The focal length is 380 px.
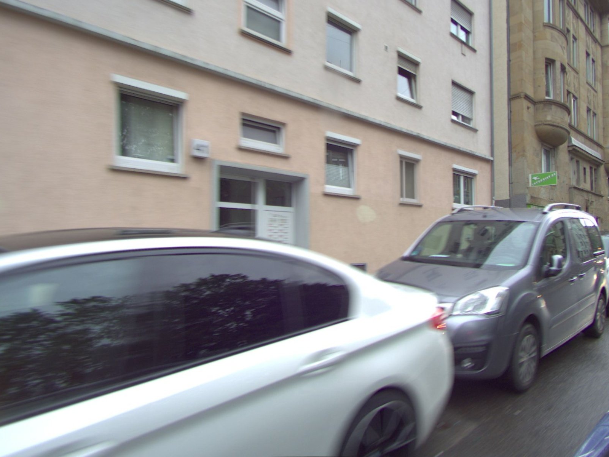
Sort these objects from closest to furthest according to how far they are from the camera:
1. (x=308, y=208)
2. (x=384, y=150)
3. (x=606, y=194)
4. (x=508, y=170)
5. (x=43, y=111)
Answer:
(x=43, y=111) < (x=308, y=208) < (x=384, y=150) < (x=508, y=170) < (x=606, y=194)

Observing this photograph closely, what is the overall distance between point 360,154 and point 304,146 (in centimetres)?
172

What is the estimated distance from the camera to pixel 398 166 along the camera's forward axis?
10126mm

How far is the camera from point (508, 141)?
16.0 m

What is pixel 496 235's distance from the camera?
663 cm

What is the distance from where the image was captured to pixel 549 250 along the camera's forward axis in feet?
13.0

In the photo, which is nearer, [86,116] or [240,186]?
[86,116]

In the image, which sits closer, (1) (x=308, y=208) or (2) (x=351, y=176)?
(1) (x=308, y=208)

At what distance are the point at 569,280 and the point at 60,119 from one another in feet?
22.1

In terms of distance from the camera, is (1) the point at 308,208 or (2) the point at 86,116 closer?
(2) the point at 86,116

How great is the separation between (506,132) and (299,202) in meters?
12.4

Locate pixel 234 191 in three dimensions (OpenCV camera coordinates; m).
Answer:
(-1.61, -0.81, 8.76)

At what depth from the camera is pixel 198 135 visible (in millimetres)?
6530

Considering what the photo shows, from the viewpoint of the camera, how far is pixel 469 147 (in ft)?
39.8

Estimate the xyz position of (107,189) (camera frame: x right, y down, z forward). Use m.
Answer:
(-2.88, -0.55, 5.64)

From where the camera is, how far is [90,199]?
5.48 meters

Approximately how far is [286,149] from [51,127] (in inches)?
156

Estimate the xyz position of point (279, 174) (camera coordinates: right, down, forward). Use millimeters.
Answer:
(-488, -1051, 7610)

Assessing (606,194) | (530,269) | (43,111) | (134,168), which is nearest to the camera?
(530,269)

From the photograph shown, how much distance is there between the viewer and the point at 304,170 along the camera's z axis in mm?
7906

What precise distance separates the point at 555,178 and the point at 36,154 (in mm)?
16777

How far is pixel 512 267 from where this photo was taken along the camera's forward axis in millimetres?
3642

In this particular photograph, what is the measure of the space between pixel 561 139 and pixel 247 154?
16.9m
